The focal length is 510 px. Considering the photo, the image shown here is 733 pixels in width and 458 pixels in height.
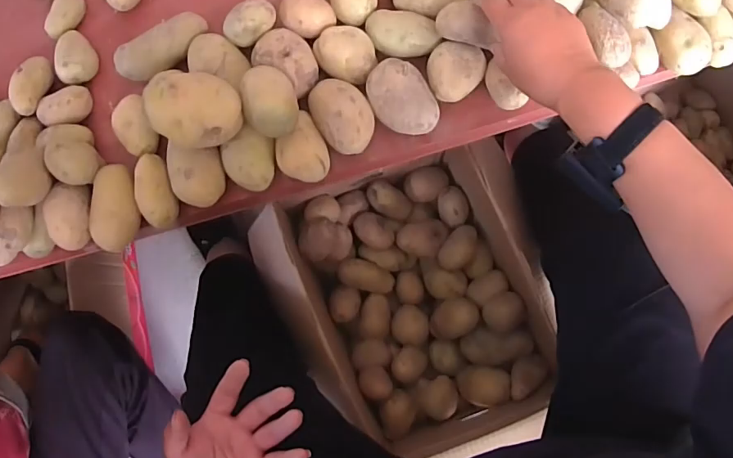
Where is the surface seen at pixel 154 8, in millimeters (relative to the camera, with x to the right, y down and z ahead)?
(-271, -263, 546)

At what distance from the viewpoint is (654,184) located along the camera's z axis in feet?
1.075

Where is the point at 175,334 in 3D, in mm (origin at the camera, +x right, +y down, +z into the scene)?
(-358, 208, 891)

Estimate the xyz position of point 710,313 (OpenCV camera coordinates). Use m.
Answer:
(0.244, 0.073, 0.301)

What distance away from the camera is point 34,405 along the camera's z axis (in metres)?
0.502

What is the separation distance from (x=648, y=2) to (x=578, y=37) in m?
0.143

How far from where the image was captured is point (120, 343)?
1.846ft

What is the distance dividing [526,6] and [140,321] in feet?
2.670

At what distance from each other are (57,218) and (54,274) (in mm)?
520

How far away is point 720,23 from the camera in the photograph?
1.490 ft

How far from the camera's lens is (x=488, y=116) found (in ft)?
1.677

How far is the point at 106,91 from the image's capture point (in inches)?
20.82

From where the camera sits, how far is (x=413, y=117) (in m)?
0.468

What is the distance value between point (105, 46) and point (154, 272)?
479 mm

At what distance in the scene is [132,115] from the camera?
1.553ft

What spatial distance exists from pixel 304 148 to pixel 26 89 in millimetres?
348

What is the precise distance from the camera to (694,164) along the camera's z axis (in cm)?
30.4
